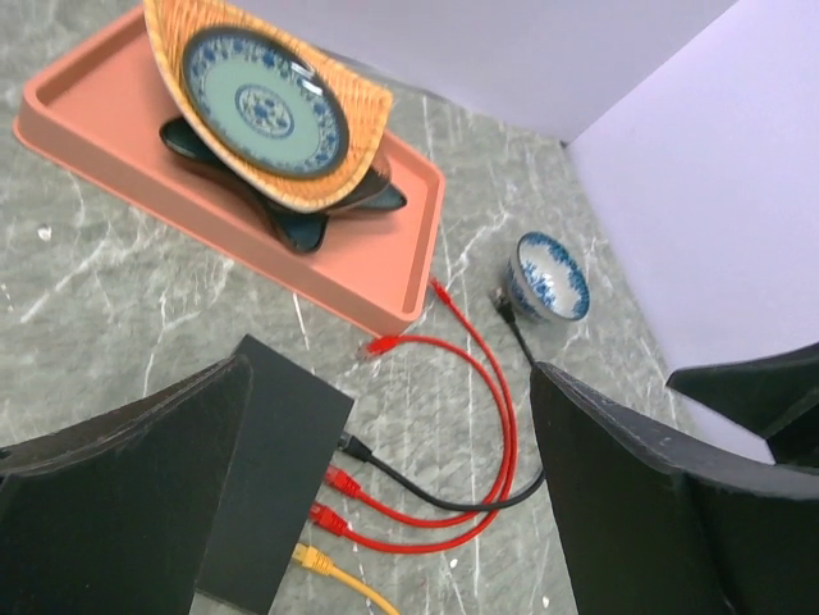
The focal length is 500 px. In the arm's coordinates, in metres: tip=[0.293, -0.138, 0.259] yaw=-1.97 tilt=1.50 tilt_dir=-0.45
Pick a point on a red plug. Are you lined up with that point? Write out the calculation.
Red plug: at (337, 477)
Where the gripper would land if it went straight down: (185, 517)
Offset right in the picture ≈ 0.096 m
Offset up in the picture ≈ 0.038 m
Picture right, in the arm's axes = (cos(yaw), sin(yaw)) = (cos(-1.97), sin(-1.97)) = (-0.389, -0.921)
Picture up, in the arm's axes = (-sin(yaw), cos(yaw)) = (0.921, -0.389)
Move = offset right × picture right + offset up × picture up = 0.096 × (-0.389, -0.921) + 0.038 × (0.921, -0.389) = (-0.002, -0.103) m
New position = tip + move = (0.293, -0.138) + (-0.002, -0.103) = (0.291, -0.241) m
Length of the move = √((-0.002)² + (-0.103)²) = 0.103 m
Lined up (within 0.02 m)? 0.103 ≥ 0.02, so no
